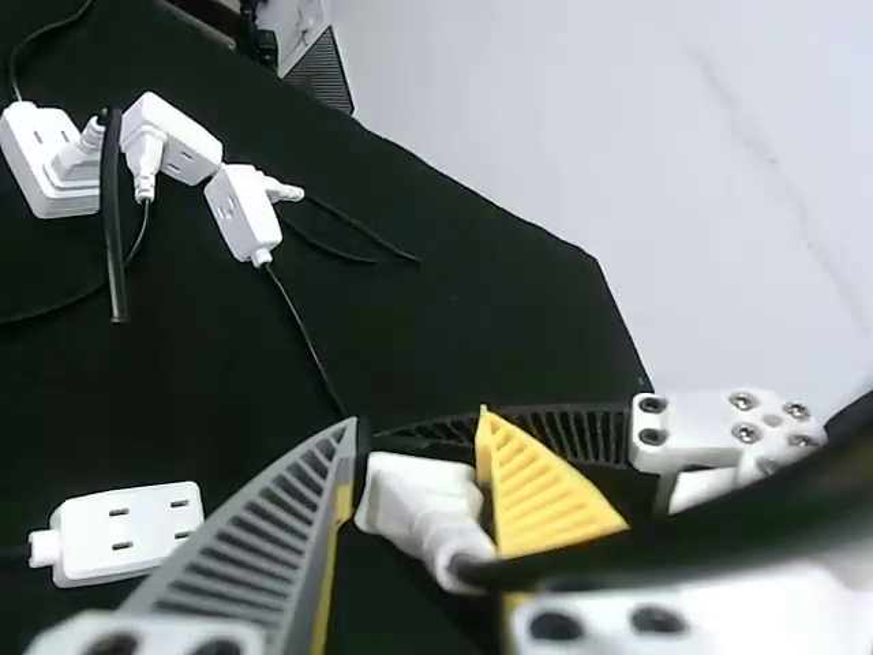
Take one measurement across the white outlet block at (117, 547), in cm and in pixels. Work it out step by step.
True size: about 3.0 cm
Edge pixels: (108, 492), (123, 578)
Size in the image = sqrt((123 - 108)^2 + (578 - 492)^2) = 87 px
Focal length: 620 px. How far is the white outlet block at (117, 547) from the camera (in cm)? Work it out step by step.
Depth = focal length * true size / size in the image = 620 * 3.0 / 87 = 21.4 cm
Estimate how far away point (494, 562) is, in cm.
8.7
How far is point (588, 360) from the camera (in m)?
0.54
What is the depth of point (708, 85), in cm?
76.1
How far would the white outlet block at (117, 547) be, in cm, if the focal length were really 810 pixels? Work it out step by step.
Depth = focal length * true size / size in the image = 810 * 3.0 / 87 = 27.9 cm
